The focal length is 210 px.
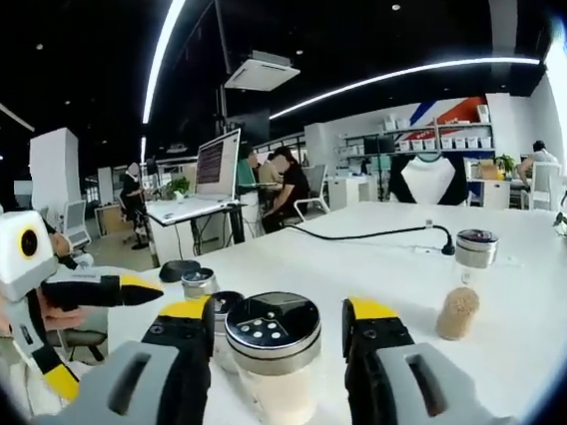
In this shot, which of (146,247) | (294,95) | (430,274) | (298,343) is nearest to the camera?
(298,343)

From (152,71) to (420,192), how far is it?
10.140ft

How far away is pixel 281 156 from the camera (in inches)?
84.84

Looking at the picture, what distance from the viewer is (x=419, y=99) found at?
373.3cm

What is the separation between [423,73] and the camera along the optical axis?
2.924m

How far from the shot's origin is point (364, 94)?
438.1cm

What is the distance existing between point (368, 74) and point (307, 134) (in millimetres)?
2552

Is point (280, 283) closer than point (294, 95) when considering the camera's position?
Yes

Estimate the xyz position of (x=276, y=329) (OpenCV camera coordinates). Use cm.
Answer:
(-0.4, 6.1, 9.7)

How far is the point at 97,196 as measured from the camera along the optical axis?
4.312 m

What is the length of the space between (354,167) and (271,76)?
332.4 centimetres

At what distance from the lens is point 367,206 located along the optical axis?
991mm

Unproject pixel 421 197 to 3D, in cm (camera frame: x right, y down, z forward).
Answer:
(72.1, -7.4, 92.5)

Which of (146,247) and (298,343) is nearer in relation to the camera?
(298,343)

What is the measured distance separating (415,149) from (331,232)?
4.715m

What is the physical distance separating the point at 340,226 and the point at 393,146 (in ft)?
10.985

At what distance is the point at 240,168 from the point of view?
1.888m

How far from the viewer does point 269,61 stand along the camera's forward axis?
2390 millimetres

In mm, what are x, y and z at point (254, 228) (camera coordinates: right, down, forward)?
(-300, 169, 2134)

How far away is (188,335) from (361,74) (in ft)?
14.709

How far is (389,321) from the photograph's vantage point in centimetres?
7.5

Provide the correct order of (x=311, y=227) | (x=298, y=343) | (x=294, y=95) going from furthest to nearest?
(x=294, y=95)
(x=311, y=227)
(x=298, y=343)

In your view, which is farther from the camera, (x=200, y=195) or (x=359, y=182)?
(x=359, y=182)
